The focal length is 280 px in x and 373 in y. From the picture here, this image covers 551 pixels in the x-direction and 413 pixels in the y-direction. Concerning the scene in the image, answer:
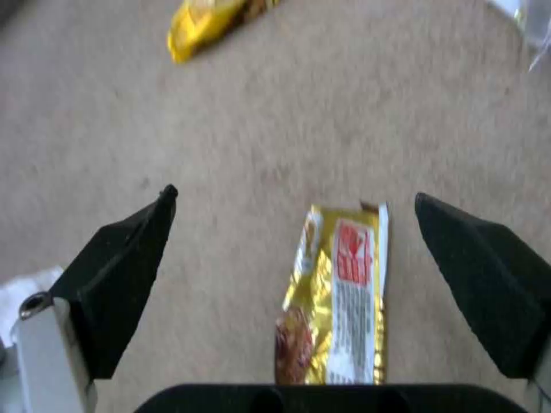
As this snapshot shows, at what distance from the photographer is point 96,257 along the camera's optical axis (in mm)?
80

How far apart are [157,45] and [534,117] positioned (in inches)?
16.71

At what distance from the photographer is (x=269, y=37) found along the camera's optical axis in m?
0.34

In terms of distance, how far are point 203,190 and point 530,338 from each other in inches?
10.14

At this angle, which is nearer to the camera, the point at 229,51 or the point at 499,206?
the point at 499,206

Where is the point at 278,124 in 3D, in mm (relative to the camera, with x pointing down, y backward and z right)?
(-64, -290, 3)

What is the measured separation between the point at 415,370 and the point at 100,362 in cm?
18.6

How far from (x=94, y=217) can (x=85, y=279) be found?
289 mm

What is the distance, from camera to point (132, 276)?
0.283 feet

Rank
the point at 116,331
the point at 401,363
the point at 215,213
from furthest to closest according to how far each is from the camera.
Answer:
1. the point at 215,213
2. the point at 401,363
3. the point at 116,331

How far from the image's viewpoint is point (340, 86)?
28.8 centimetres

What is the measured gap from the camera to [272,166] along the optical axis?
0.27 m

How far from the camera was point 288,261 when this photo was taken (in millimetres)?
237

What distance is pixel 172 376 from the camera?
0.23 metres

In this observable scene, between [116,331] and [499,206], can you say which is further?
[499,206]

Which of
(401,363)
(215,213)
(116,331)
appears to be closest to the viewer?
(116,331)

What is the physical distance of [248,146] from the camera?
29.0cm

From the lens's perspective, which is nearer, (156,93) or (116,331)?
(116,331)

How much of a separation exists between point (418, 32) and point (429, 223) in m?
0.24

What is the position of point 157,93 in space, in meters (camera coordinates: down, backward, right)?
(-0.108, -0.353, -0.149)

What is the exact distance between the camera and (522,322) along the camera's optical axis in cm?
7.1

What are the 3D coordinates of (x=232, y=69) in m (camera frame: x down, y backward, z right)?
(-0.124, -0.334, -0.051)

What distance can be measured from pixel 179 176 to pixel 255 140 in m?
0.09
